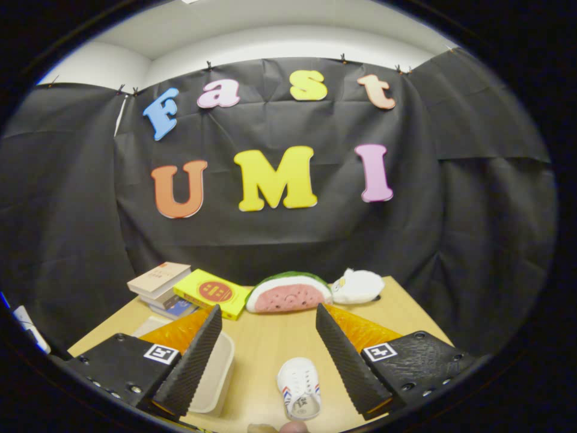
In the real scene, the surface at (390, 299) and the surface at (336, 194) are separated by 57.2 centimeters, point to point.
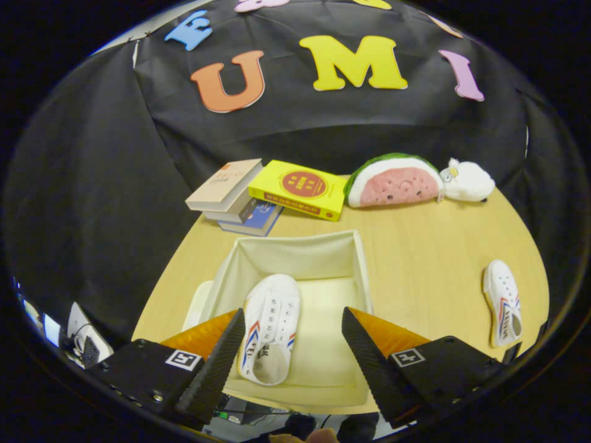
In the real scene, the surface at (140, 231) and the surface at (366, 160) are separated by 104.3 centimeters, point to point.
